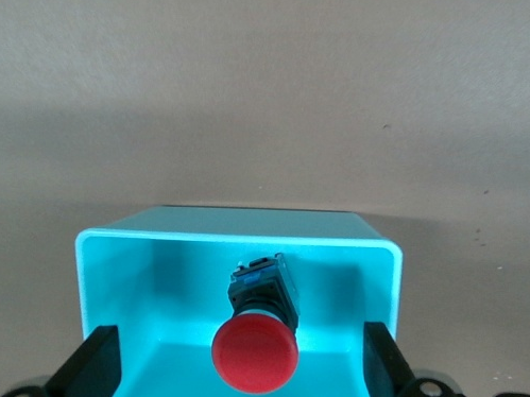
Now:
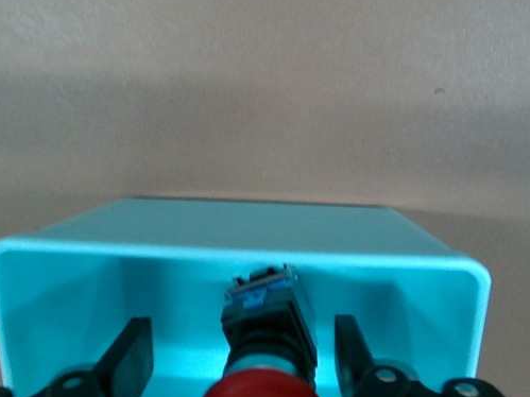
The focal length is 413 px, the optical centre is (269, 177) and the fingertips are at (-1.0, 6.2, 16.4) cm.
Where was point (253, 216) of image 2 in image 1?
[251, 217]
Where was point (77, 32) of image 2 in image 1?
[116, 74]
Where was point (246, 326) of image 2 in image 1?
[245, 295]
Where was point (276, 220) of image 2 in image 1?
[267, 219]
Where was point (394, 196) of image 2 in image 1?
[356, 204]
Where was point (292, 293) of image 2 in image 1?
[279, 271]
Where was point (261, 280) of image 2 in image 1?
[258, 266]
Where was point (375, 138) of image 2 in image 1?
[341, 161]
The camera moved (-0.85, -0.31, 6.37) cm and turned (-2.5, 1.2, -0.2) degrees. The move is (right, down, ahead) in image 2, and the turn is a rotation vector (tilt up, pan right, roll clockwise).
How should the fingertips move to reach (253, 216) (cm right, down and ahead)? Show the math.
In image 1: (251, 217)
Lens distortion: small
Without the rotation = (251, 217) rotated by (2.5, -1.2, 0.2) degrees = (242, 199)
Shift in y = 199 − 216 = -17 px
Pixels from centre = 199 − 177 = 22 px
Depth = (focal length × move down − pixels from centre × move ahead) ÷ shift = (413 × (-0.31) − 22 × 6.37) ÷ (-17) = (-128.03 − 140.14) ÷ (-17) = -268.17 ÷ (-17) = 15.8 cm
Right of the camera = (x − centre x) × depth ÷ focal length = (253 − 269) × 15.8 ÷ 413 = -0.6 cm
Down from the camera = (y − centre y) × depth ÷ focal length = (216 − 177) × 15.8 ÷ 413 = 1.5 cm
From the fingertips = (right, down, depth) − fingertips = (-0.6, 1.5, 15.8) − (-1.0, 6.2, 16.4) = (0.4, -4.7, -0.6) cm
Is that point where the fingertips would close? no
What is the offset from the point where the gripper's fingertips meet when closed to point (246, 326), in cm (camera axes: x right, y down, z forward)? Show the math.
In image 1: (245, 295)
Lens distortion: small
Without the rotation = (245, 295) rotated by (2.5, -1.2, 0.2) degrees = (236, 276)
Shift in y = 276 − 326 = -50 px
Pixels from centre = 276 − 177 = 99 px
Depth = (focal length × move down − pixels from centre × move ahead) ÷ shift = (413 × (-0.31) − 99 × 6.37) ÷ (-50) = (-128.03 − 630.63) ÷ (-50) = -758.66 ÷ (-50) = 15.2 cm
Right of the camera = (x − centre x) × depth ÷ focal length = (246 − 269) × 15.2 ÷ 413 = -0.8 cm
Down from the camera = (y − centre y) × depth ÷ focal length = (326 − 177) × 15.2 ÷ 413 = 5.5 cm
From the fingertips = (right, down, depth) − fingertips = (-0.8, 5.5, 15.2) − (-1.0, 6.2, 16.4) = (0.2, -0.7, -1.2) cm
Is that point where the fingertips would close? yes
